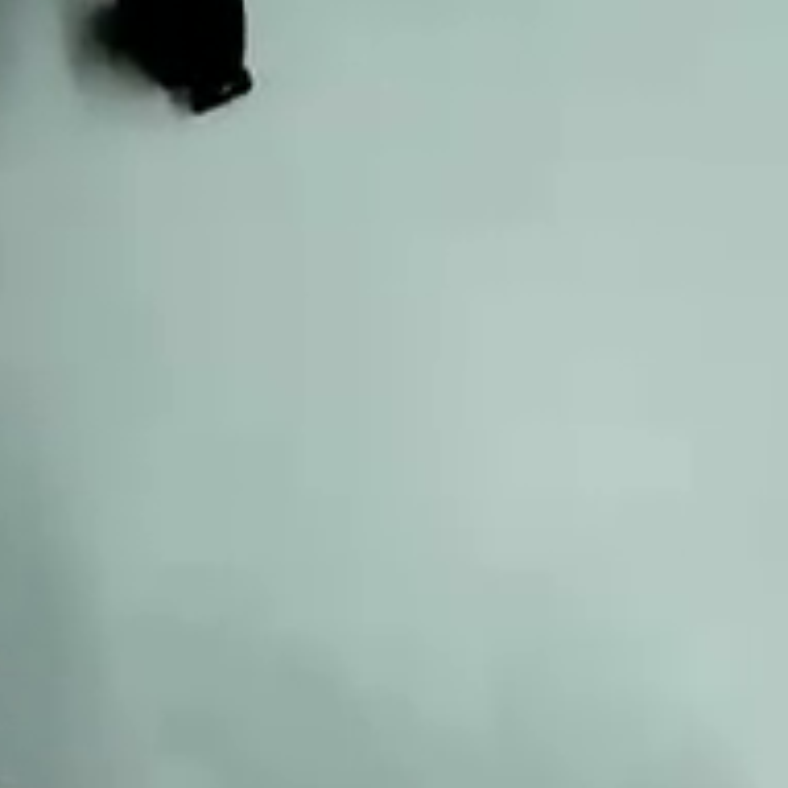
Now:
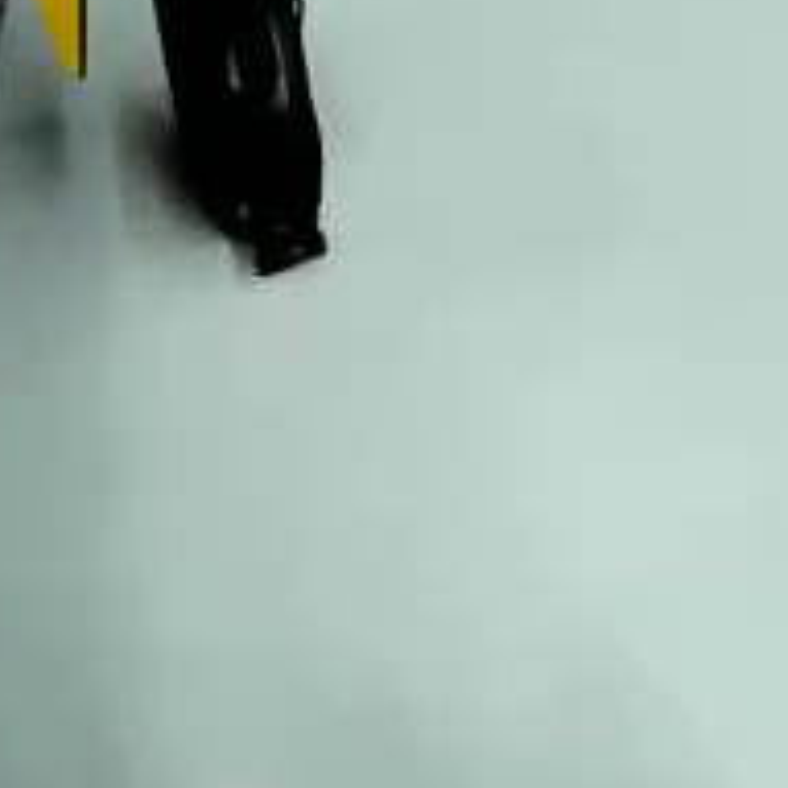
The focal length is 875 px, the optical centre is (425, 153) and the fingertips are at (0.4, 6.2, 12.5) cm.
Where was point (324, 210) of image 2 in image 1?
[249, 53]
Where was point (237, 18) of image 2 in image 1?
out of view
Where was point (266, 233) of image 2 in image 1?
[198, 77]
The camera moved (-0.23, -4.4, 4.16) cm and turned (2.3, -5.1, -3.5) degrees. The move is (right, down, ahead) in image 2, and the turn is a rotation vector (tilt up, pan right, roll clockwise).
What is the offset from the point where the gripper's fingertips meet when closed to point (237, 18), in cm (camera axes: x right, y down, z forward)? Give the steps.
In image 1: out of view, so can't triangulate
Depth by eye ≈ 27.7 cm
Right of the camera ≈ -6.1 cm
Down from the camera ≈ -4.4 cm
Offset = (right, down, depth) − fingertips = (-6.1, -4.4, 27.7) − (0.4, 6.2, 12.5) = (-6.5, -10.6, 15.2) cm
Between the fingers? no
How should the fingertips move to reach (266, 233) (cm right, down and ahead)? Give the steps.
In image 1: (198, 77)
Lens distortion: small
Without the rotation = (198, 77) rotated by (-2.3, 5.1, 3.5) degrees = (284, 102)
Parallax in y = 102 − 233 = -131 px
Pixels from centre = 102 − 153 = -51 px
Depth = (focal length × move down − pixels from centre × move ahead) / parallax = (875 × (-4.4) − (-51) × 4.16) / (-131) = (-3850 − (-212.16)) / (-131) = -3637.84 / (-131) = 27.8 cm
Right of the camera = (x − centre x) × depth / focal length = (266 − 425) × 27.8 / 875 = -5.1 cm
Down from the camera = (y − centre y) × depth / focal length = (233 − 153) × 27.8 / 875 = 2.5 cm
Offset = (right, down, depth) − fingertips = (-5.1, 2.5, 27.8) − (0.4, 6.2, 12.5) = (-5.5, -3.7, 15.3) cm
Between the fingers? no
